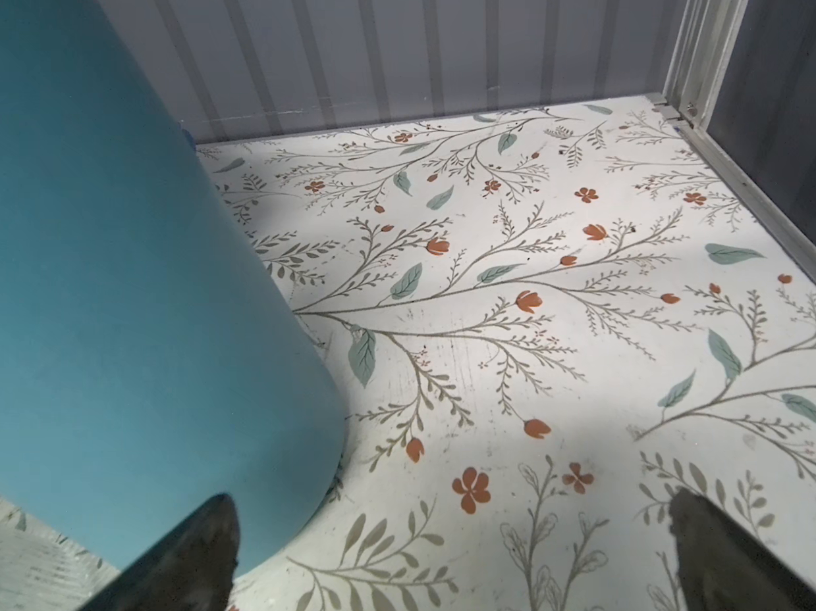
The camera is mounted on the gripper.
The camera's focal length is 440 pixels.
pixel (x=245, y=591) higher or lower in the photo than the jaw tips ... lower
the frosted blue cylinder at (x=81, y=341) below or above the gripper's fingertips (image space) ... above
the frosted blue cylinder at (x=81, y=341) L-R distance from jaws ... 8 cm to the left
